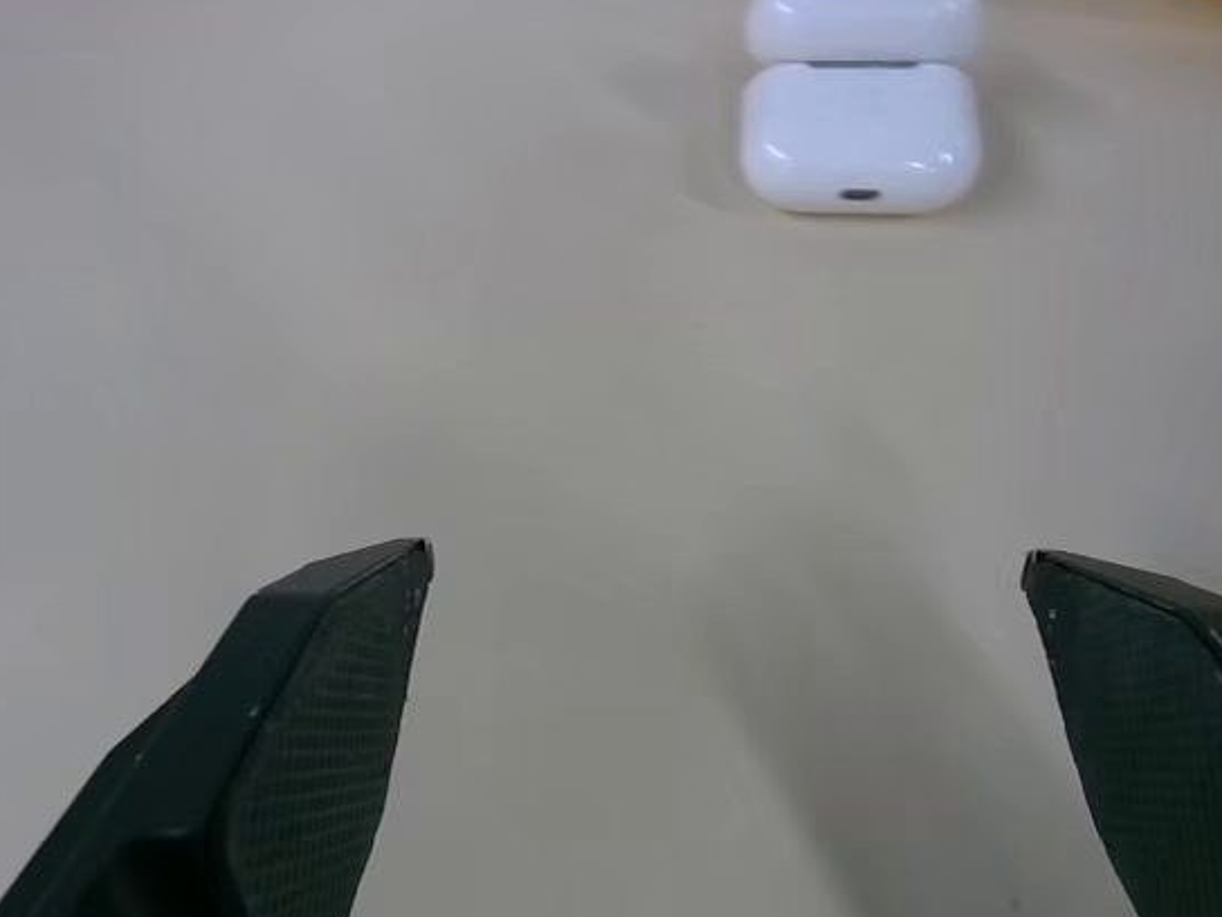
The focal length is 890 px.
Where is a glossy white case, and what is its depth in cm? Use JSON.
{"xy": [839, 140], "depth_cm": 18.5}
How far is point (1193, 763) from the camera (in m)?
0.07
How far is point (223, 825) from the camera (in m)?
0.06
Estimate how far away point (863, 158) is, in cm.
18.5
